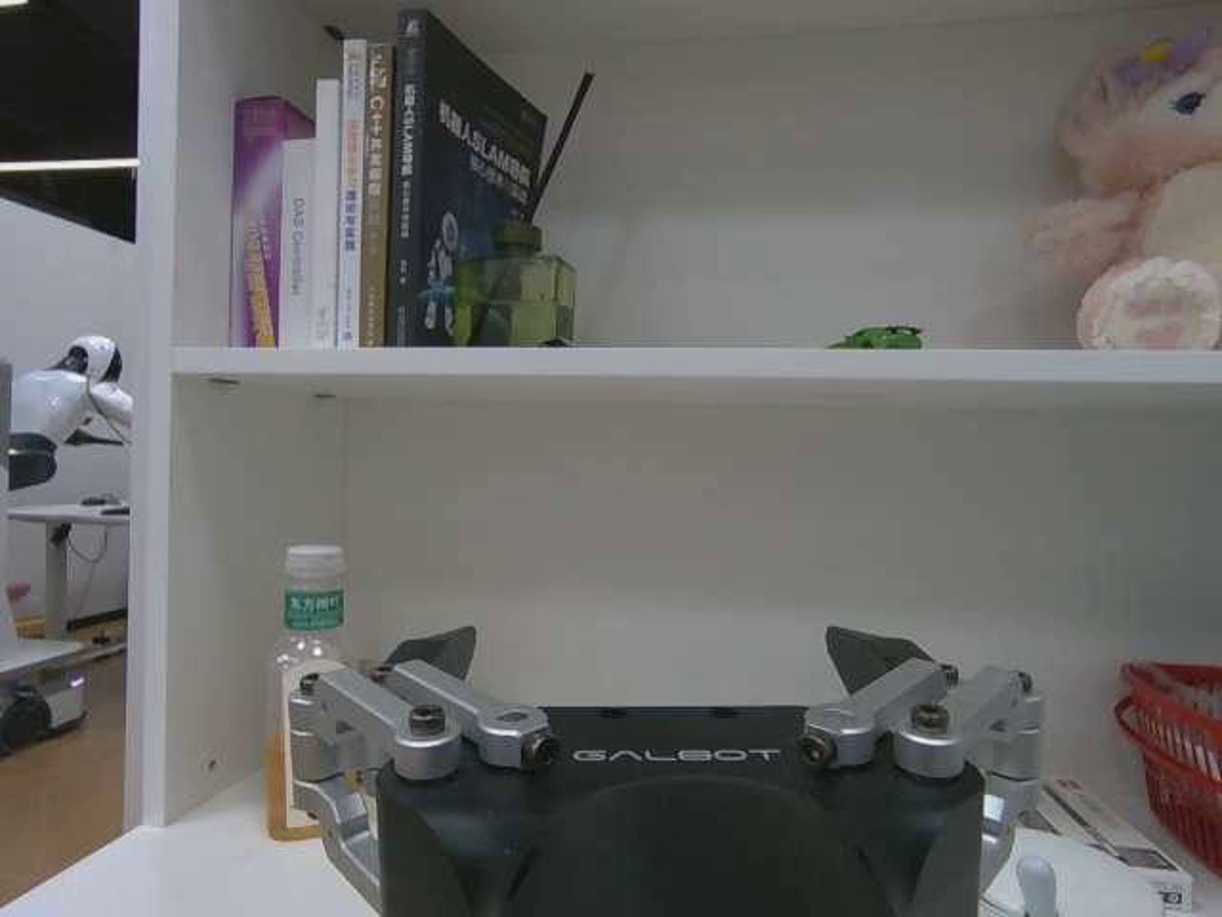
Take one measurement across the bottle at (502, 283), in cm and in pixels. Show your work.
Physical size ≈ 9.4 cm
Edges: (457, 283), (573, 283)
Size in pixels = 573 - 457 = 116 px
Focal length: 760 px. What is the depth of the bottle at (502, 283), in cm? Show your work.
Depth = focal length * physical size / size in pixels = 760 * 9.4 / 116 = 61.6 cm
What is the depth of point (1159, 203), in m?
0.537
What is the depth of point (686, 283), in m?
0.701
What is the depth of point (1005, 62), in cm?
64.9
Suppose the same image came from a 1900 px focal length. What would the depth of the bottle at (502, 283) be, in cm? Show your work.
Depth = focal length * physical size / size in pixels = 1900 * 9.4 / 116 = 154.0 cm
